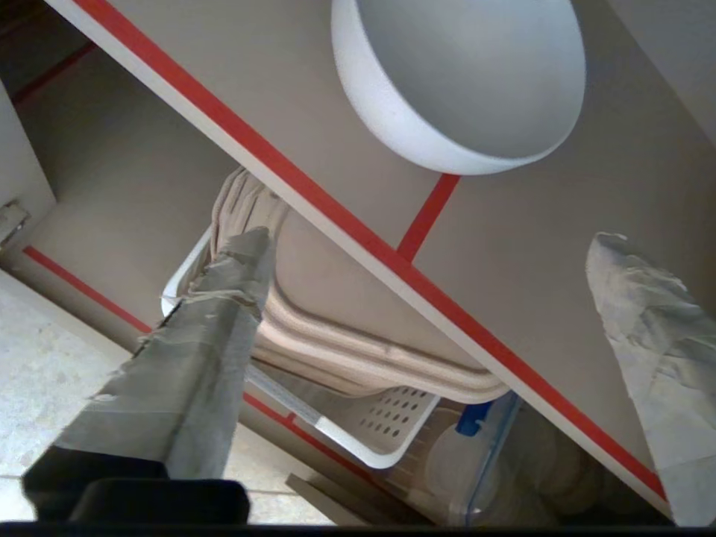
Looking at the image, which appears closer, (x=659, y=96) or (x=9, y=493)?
(x=659, y=96)

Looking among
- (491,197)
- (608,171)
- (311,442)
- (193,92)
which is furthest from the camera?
(311,442)

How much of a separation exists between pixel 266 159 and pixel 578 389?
207 millimetres

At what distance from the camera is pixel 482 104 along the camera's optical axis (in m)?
0.217

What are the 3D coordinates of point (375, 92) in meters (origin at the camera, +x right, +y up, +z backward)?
(0.006, 0.062, -0.173)

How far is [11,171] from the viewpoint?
39.5 centimetres

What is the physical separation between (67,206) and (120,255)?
0.248 feet

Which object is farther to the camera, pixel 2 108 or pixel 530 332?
pixel 2 108

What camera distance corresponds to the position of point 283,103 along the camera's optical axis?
0.689 feet

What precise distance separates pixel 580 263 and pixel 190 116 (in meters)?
0.221

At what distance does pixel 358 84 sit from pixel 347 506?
52.5cm

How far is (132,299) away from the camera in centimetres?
55.1

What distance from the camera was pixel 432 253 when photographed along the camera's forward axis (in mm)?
236

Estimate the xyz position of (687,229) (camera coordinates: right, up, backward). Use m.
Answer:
(0.232, 0.028, -0.325)

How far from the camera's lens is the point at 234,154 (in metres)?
0.210

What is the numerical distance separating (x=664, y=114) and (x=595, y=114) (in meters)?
0.073

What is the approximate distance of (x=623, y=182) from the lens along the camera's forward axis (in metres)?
0.302

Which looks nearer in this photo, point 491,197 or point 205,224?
point 491,197

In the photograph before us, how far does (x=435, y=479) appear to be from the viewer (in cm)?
50.7

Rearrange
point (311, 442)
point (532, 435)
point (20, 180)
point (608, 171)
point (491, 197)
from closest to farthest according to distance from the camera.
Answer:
1. point (491, 197)
2. point (608, 171)
3. point (20, 180)
4. point (532, 435)
5. point (311, 442)

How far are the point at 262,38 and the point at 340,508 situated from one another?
50.8 cm

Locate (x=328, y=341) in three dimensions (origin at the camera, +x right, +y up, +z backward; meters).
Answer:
(-0.018, -0.046, -0.311)

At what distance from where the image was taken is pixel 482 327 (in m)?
0.245
